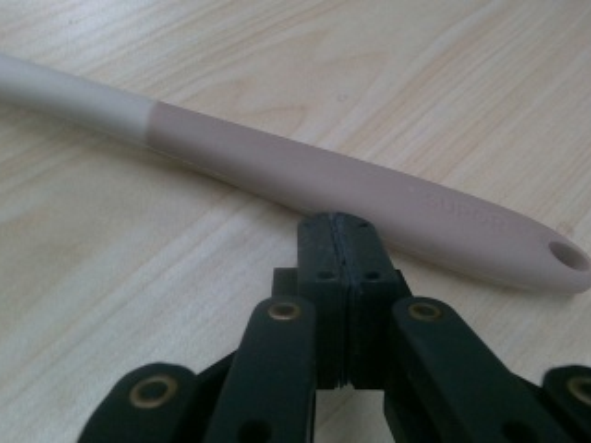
how far away is the point at (375, 41) from the camera in this shot
A rough figure will do. Reply in plain English.
=> Judging by eye, the point at (375, 41) is 15 cm from the camera.
Tell me whether the point at (322, 255) is closer to the camera than the point at (143, 23). Answer yes or no.
=> yes
Which one is less deep in the scene, the point at (181, 270) or the point at (381, 124)? Reply in plain English.
=> Comparing the point at (181, 270) with the point at (381, 124), the nearer to the camera is the point at (181, 270).
Work out how far the point at (301, 107) is from the camera's viewpoint. A rough figure will do. Reply in plain English.
=> Relative to the camera, the point at (301, 107) sits at a depth of 13 cm.
